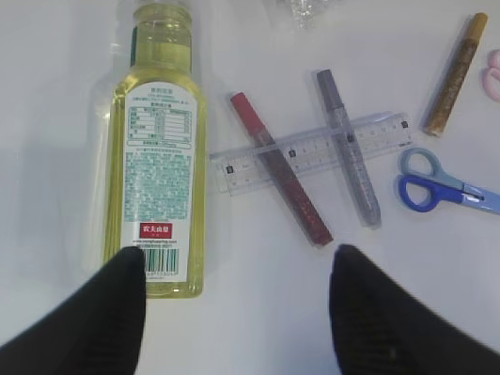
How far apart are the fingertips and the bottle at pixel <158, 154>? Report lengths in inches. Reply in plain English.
Measured from the fingertips, the bottle at pixel <158, 154> is 6.4 inches away.
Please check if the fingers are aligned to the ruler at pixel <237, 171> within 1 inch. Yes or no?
No.
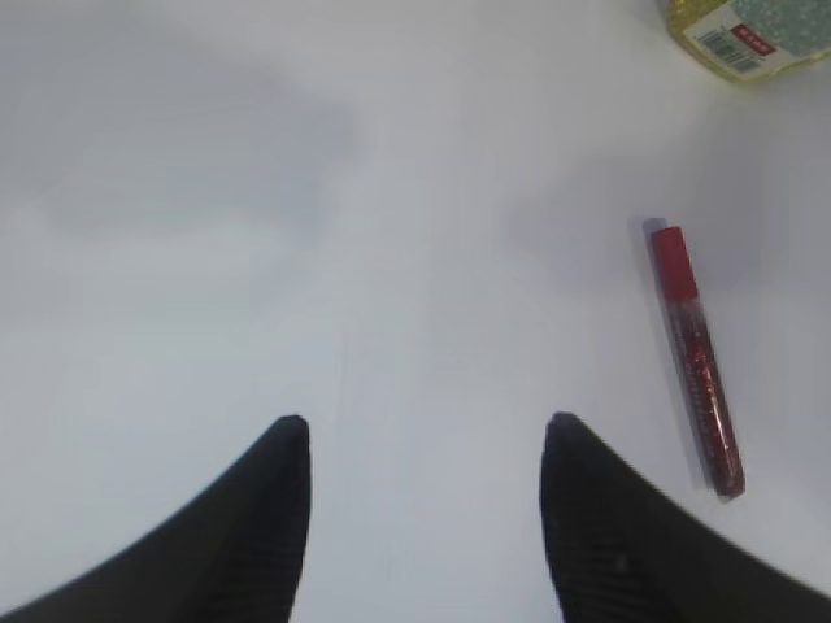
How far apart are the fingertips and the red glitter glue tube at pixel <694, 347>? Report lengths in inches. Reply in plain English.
Measured from the fingertips, the red glitter glue tube at pixel <694, 347> is 8.0 inches away.
